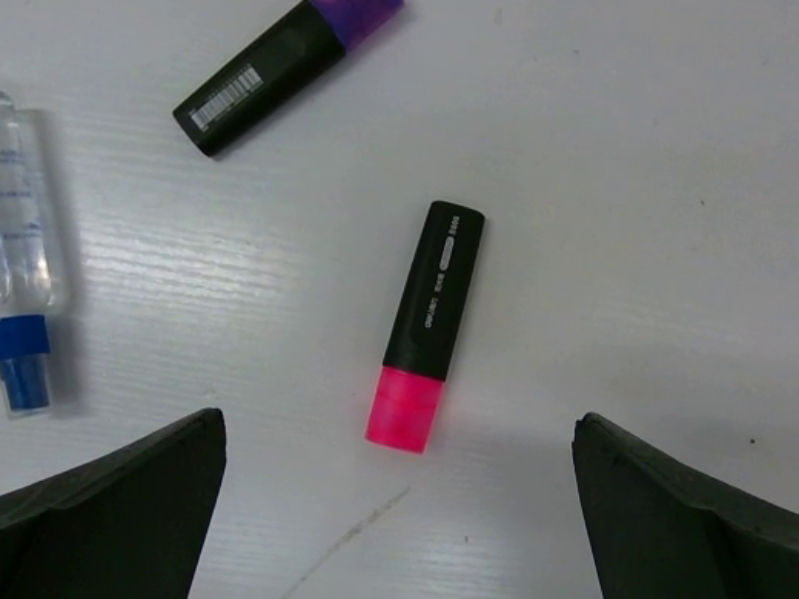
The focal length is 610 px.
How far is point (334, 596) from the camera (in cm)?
26.5
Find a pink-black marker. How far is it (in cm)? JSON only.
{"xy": [427, 324], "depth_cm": 24.8}
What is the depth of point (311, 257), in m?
0.26
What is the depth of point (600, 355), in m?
0.27
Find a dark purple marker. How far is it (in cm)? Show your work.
Pixel: (285, 60)
Edge pixels: (267, 31), (308, 82)
Apparent span = sqrt((308 - 267)^2 + (82 - 31)^2) = 65 px
Real span ≈ 2.5 cm
Distance from the camera = focal length * real span / apparent span = 610 * 2.5 / 65 = 23.5 cm
